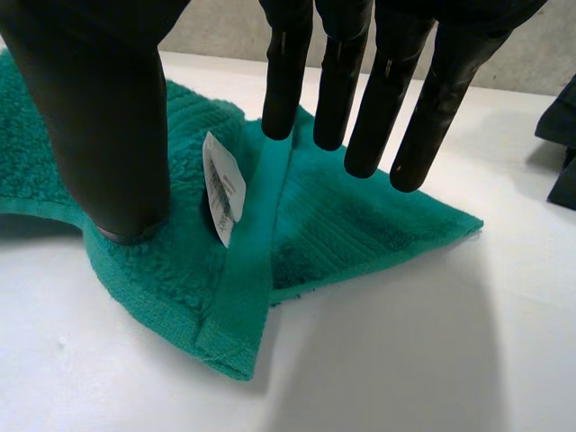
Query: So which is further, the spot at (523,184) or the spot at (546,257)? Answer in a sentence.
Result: Seen from the camera, of the spot at (523,184) and the spot at (546,257) the further one is the spot at (523,184).
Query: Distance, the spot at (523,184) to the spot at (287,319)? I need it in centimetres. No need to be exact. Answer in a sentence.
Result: The distance from the spot at (523,184) to the spot at (287,319) is 20 cm.
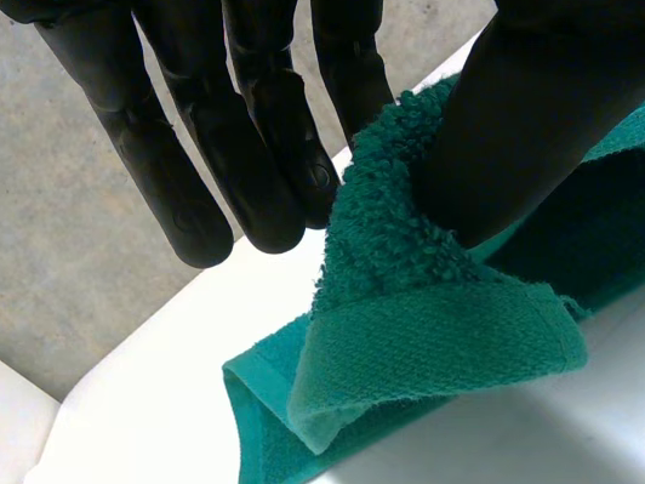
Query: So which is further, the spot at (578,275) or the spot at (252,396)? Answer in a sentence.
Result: Seen from the camera, of the spot at (578,275) and the spot at (252,396) the further one is the spot at (252,396).
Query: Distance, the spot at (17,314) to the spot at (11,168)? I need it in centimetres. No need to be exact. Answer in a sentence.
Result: The distance from the spot at (17,314) to the spot at (11,168) is 20 cm.
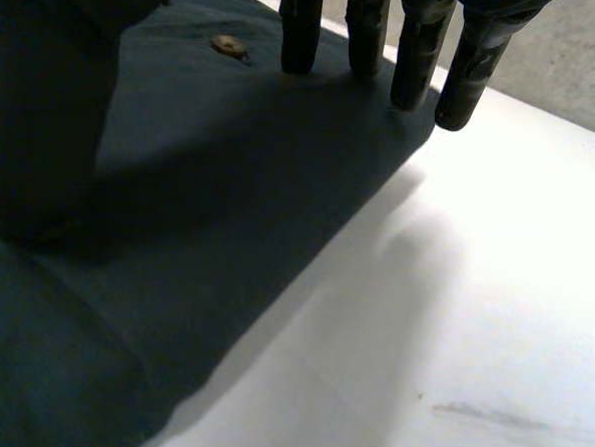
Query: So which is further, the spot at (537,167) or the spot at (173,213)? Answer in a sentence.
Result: Seen from the camera, of the spot at (537,167) and the spot at (173,213) the further one is the spot at (537,167).
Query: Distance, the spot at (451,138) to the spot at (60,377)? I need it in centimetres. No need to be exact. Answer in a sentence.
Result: The distance from the spot at (451,138) to the spot at (60,377) is 34 cm.
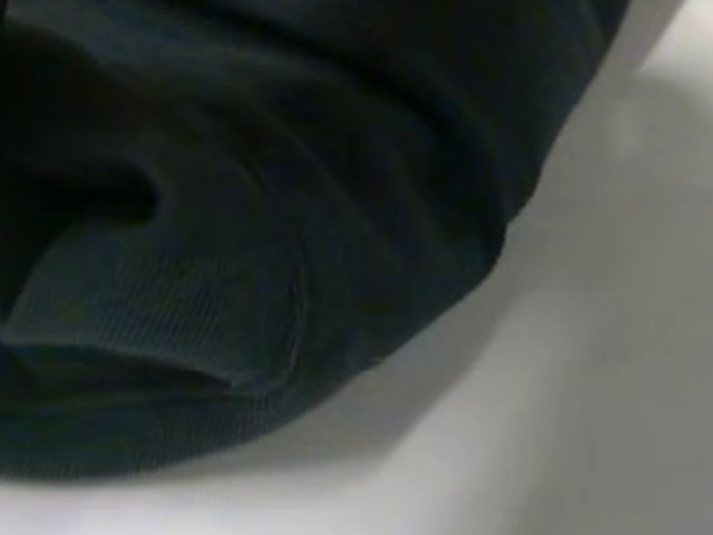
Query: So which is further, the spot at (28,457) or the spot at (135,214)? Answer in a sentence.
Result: Seen from the camera, of the spot at (28,457) and the spot at (135,214) the further one is the spot at (28,457).
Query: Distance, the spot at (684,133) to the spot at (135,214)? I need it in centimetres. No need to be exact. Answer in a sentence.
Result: The distance from the spot at (684,133) to the spot at (135,214) is 12 cm.
